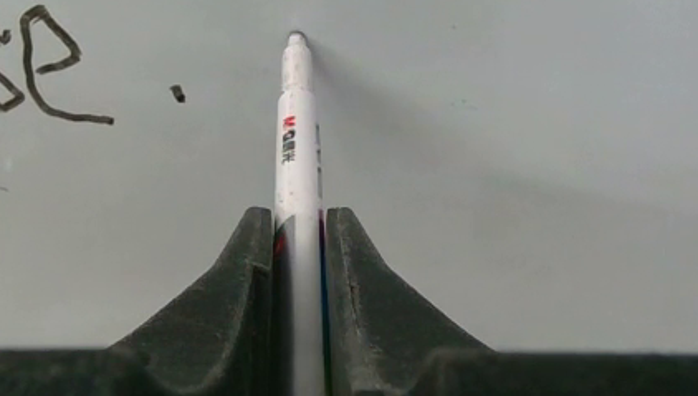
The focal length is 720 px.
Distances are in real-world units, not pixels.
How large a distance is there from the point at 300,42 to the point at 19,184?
0.350ft

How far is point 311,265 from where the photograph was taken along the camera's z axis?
0.367 feet

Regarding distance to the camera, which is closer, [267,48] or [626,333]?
[267,48]

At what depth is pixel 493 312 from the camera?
0.263 metres

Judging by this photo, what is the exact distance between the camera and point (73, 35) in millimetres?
194

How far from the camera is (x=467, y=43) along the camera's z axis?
19.8 centimetres

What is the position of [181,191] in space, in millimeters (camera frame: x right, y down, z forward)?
(-54, -2, 228)

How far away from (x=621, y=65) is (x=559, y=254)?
0.233ft

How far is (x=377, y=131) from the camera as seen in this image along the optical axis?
21.5 cm

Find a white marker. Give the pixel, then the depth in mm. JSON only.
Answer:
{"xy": [296, 140], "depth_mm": 160}

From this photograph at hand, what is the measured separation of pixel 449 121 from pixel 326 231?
3.78 inches

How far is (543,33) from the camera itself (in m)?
0.196

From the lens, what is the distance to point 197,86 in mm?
205

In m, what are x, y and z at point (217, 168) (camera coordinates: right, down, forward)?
(-0.041, -0.009, 0.223)

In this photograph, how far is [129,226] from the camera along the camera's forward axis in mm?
238

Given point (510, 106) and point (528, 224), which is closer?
point (510, 106)

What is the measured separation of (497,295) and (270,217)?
5.61 inches

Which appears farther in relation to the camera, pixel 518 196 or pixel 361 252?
pixel 518 196
